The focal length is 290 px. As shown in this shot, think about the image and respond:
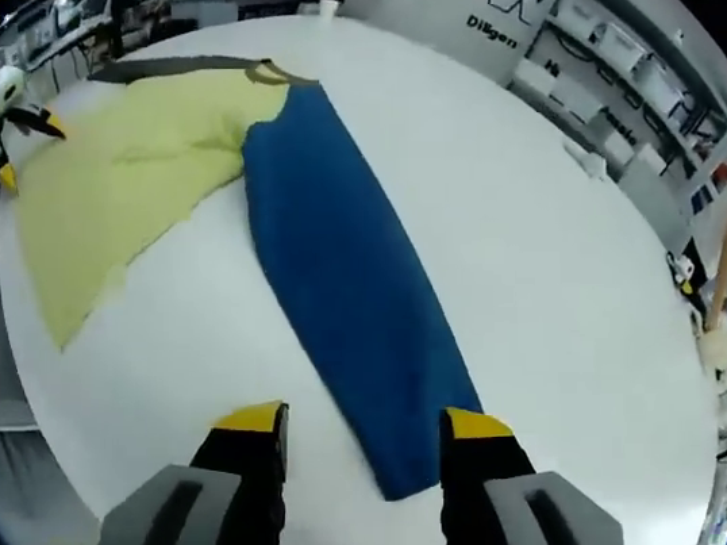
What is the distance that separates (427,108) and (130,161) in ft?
1.358

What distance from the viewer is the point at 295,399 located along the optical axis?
0.487 ft

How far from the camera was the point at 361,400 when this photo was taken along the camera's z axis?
0.512ft

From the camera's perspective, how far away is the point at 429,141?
332 mm

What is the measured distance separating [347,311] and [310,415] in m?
0.071

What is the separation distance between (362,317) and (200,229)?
136mm

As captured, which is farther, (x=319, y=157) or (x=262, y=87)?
(x=262, y=87)

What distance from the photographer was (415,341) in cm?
18.5

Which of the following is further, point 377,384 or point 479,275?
point 479,275

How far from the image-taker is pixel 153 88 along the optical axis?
10.80 inches

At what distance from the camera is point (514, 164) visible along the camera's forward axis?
0.378 meters

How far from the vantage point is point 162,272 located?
16.2 cm

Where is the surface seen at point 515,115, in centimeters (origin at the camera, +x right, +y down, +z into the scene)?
(37.3, -38.4, 55.1)

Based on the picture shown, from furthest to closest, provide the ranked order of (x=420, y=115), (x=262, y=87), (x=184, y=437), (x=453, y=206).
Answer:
1. (x=420, y=115)
2. (x=262, y=87)
3. (x=453, y=206)
4. (x=184, y=437)

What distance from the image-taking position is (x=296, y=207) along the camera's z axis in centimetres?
21.6

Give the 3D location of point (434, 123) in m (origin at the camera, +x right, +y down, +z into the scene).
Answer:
(0.104, -0.216, 0.367)

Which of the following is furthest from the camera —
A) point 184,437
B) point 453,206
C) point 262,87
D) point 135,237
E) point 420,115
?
point 420,115

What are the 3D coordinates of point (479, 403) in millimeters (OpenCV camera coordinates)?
(81, 91, 172)

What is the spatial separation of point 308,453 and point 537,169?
507 millimetres

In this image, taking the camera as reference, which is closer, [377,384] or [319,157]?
[377,384]

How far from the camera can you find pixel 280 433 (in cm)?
8.7

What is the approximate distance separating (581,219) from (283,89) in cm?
49.6

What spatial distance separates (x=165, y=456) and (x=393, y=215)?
0.795 ft
